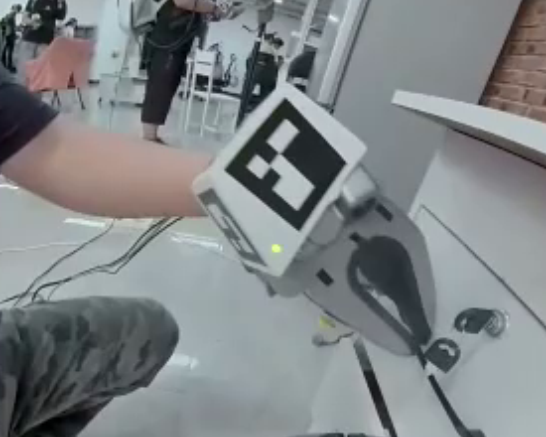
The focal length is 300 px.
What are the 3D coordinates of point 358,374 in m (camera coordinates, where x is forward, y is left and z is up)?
(0.315, -0.097, -0.185)

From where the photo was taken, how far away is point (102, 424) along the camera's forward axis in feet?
1.995

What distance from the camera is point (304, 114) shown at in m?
0.169

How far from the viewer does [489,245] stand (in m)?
0.182

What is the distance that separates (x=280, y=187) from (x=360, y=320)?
0.357ft

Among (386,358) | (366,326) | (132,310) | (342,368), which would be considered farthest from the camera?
(132,310)

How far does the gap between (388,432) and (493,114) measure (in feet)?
0.945

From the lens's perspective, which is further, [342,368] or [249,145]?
[342,368]

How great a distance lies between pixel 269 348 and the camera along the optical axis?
913 millimetres

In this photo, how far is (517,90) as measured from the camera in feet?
2.738

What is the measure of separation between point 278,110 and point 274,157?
1.05 inches

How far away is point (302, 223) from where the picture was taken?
16.7 cm

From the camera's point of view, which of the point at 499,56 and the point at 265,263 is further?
the point at 499,56

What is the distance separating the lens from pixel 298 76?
2075 mm

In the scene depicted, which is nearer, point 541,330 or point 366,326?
point 541,330

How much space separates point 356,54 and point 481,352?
0.986 m

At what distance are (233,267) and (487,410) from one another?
46.91 inches

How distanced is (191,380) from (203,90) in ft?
11.308

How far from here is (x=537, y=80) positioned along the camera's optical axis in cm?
74.4

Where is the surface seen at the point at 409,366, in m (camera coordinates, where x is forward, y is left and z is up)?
(0.239, -0.127, -0.138)

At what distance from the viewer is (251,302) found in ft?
3.605

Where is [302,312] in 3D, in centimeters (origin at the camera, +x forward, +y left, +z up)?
(109.7, -10.5, -35.4)

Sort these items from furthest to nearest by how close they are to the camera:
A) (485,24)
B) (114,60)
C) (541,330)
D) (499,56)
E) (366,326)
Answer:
1. (114,60)
2. (499,56)
3. (485,24)
4. (366,326)
5. (541,330)
